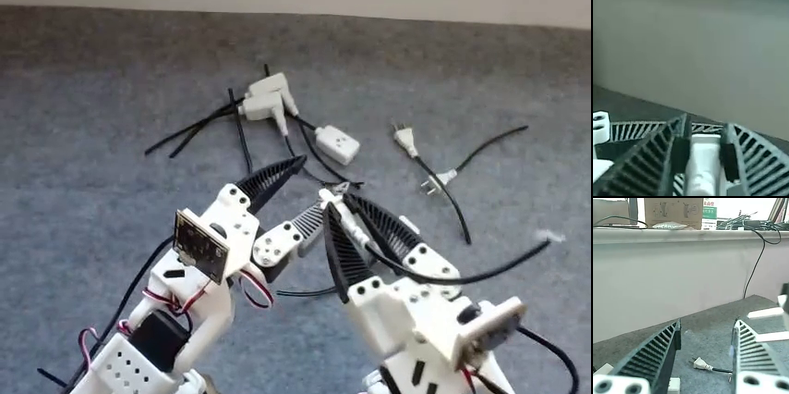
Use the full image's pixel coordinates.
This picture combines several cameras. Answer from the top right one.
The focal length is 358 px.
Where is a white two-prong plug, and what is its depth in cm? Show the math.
Location: (703, 165)
Endpoints: (684, 179), (726, 179)
Span in pixels = 726 - 684 = 42 px
True span ≈ 1.3 cm
Depth = focal length * true span / span in pixels = 358 * 1.3 / 42 = 11.1 cm
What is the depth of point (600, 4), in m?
0.757
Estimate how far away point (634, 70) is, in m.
0.761
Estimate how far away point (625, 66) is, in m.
0.770
